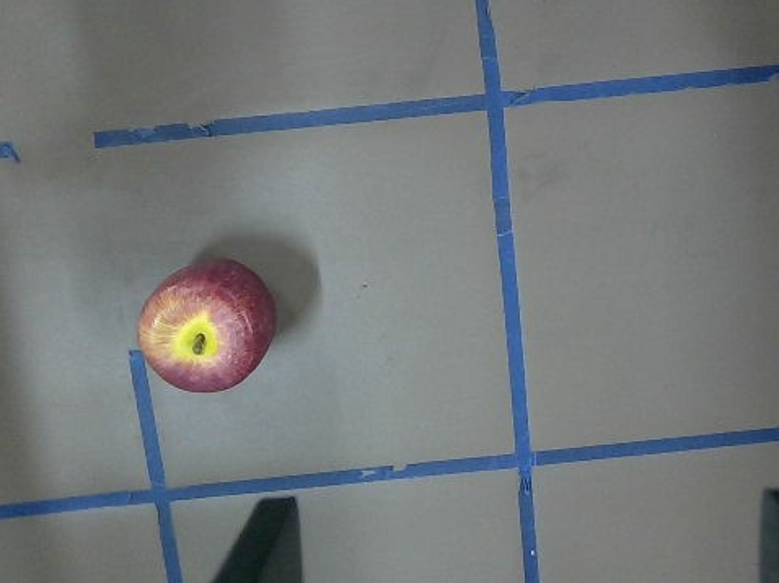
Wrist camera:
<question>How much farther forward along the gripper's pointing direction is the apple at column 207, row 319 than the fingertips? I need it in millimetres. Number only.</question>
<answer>266</answer>
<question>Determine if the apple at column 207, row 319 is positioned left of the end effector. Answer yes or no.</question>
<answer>Yes.</answer>
